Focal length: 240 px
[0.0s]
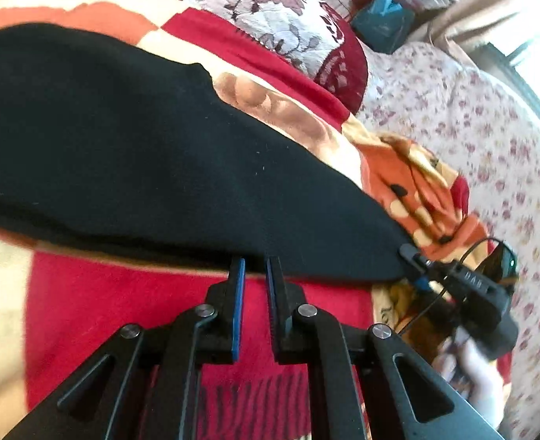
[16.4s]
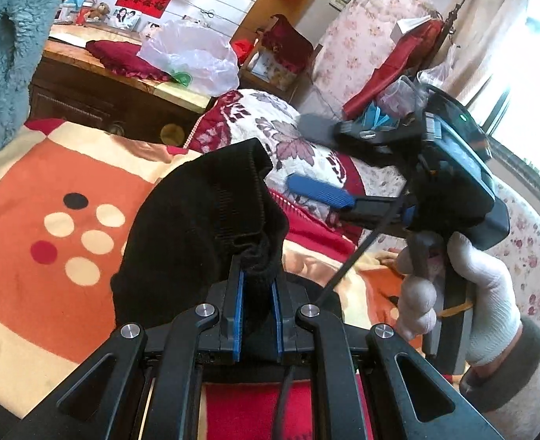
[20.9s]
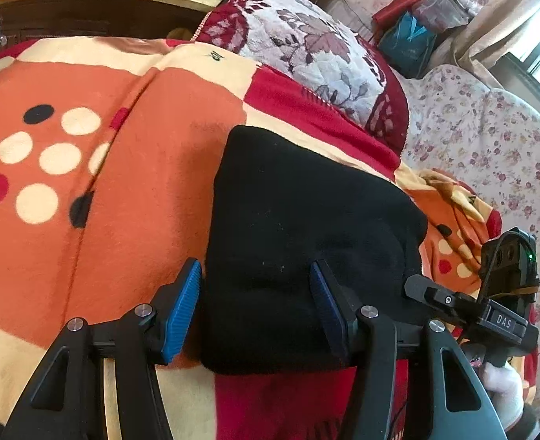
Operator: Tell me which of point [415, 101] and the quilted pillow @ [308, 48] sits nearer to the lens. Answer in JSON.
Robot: {"estimate": "quilted pillow @ [308, 48]"}
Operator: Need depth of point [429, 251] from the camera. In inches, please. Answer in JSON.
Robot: {"estimate_in": 14}
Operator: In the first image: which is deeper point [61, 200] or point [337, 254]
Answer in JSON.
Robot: {"estimate": "point [337, 254]"}
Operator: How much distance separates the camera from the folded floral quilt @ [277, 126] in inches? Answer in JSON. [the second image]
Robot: {"estimate_in": 23}
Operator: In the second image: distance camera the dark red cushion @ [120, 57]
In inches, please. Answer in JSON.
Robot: {"estimate_in": 20}
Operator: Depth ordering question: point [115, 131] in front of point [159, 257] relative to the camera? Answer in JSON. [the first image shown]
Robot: {"estimate": true}
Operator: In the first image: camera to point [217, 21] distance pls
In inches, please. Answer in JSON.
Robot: {"estimate_in": 10}
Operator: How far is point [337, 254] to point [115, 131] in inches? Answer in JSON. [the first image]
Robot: {"estimate_in": 7}
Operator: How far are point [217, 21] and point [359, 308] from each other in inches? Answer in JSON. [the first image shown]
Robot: {"estimate_in": 16}
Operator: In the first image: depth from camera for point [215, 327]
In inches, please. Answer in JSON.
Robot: {"estimate_in": 3}
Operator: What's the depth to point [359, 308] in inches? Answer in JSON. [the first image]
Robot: {"estimate_in": 9}
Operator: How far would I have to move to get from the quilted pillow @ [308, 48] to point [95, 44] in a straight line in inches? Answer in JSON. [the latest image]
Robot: {"estimate_in": 14}
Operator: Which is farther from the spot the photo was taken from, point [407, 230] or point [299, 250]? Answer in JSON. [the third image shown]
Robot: {"estimate": "point [407, 230]"}
